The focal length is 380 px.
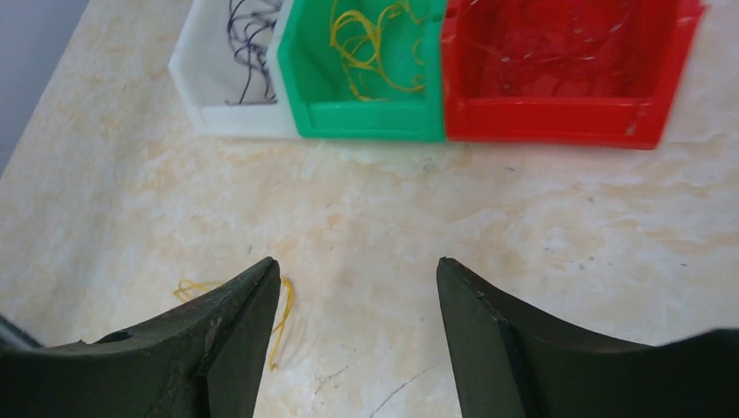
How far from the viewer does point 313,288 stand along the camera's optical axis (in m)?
0.296

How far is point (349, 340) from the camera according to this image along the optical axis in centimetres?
27.2

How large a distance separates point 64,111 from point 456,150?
0.580 m

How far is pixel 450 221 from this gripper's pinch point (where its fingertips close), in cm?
13.4

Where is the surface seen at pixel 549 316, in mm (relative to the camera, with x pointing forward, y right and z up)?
(86, 41, -24)

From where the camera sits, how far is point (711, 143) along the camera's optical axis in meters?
0.219

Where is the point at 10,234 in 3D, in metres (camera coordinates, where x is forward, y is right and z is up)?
(0.503, -0.486, -0.031)

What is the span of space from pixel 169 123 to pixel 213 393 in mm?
425

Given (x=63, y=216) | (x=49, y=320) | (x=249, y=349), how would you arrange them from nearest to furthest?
(x=249, y=349) < (x=49, y=320) < (x=63, y=216)

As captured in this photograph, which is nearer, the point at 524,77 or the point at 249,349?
the point at 249,349

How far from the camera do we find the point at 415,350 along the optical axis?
252 mm

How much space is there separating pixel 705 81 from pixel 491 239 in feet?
0.527

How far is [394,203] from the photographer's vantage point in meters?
0.289

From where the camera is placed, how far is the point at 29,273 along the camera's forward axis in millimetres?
460

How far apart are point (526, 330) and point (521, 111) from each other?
0.181m

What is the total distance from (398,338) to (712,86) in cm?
25.1

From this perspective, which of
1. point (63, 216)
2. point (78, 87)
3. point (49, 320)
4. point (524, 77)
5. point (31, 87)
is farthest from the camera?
point (31, 87)

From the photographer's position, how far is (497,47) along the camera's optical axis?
284 millimetres

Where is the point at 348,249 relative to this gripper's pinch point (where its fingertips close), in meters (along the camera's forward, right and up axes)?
(0.145, -0.013, -0.009)

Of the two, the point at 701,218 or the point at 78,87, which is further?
the point at 78,87

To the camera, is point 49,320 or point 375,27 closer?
point 375,27

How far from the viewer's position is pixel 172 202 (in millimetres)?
391

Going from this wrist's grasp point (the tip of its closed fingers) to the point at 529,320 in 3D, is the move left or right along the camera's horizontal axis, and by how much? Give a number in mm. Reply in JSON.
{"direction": "right", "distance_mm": 39}

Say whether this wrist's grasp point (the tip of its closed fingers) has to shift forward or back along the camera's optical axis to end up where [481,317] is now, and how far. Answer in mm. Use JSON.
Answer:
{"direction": "back", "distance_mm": 55}

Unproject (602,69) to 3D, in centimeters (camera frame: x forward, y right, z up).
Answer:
(25.2, 15.7, 9.6)

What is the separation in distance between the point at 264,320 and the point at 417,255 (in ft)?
0.531

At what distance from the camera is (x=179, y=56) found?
1.058ft
